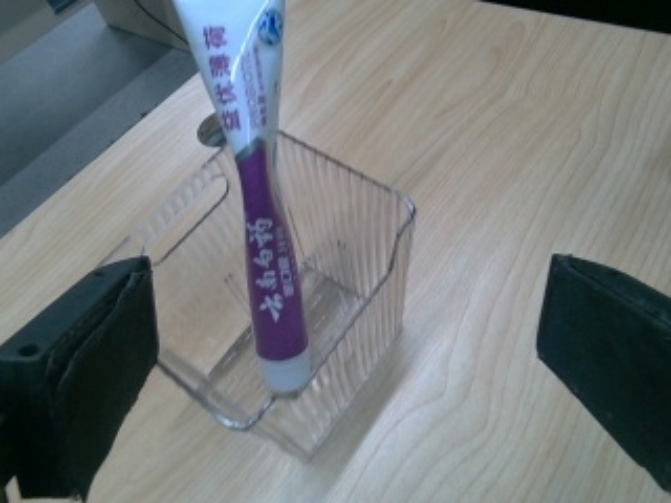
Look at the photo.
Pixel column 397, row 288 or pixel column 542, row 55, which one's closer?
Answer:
pixel column 397, row 288
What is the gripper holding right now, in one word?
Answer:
Nothing
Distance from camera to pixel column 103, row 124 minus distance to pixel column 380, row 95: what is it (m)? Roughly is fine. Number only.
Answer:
0.98
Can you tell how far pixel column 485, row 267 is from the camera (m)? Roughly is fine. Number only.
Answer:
0.28
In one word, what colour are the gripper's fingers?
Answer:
Black
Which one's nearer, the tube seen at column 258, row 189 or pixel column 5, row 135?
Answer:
tube seen at column 258, row 189
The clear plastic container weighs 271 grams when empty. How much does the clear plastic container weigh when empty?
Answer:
The clear plastic container weighs 271 grams when empty.
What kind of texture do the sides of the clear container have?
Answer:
Vertical ridges
